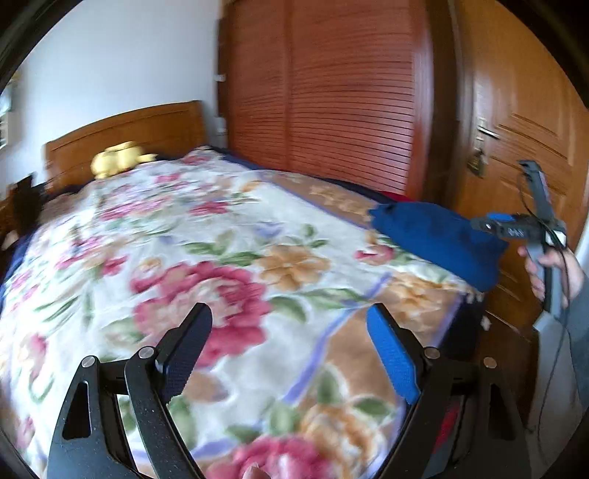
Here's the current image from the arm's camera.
From this vantage point, how far off is the floral blanket at (206,236) (m)? Roughly is fine. 0.58m
Locate the louvred wardrobe and estimate the distance from the camera (m). (324,92), 0.78m
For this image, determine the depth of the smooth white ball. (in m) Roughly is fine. not in frame
how far away is the wooden headboard from the camera in this shot
(in m) Roughly is fine. 1.24m
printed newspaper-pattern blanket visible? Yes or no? no
